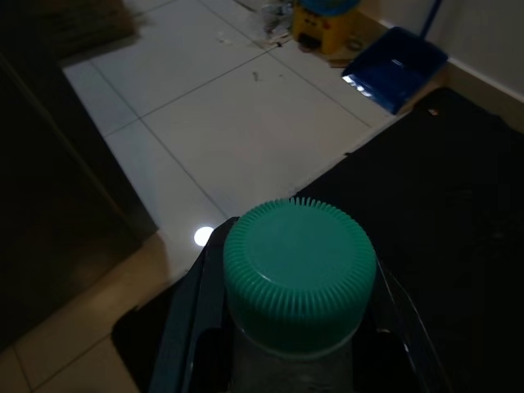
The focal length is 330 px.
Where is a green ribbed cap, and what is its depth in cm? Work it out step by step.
Location: (300, 265)
Endpoints: (224, 276), (373, 276)
Span in pixels = 373 - 224 = 149 px
Physical span ≈ 2.9 cm
Depth = focal length · physical span / span in pixels = 330 · 2.9 / 149 = 6.4 cm
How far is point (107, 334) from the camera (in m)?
0.81
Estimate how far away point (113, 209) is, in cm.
73.5
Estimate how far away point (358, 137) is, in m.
1.10
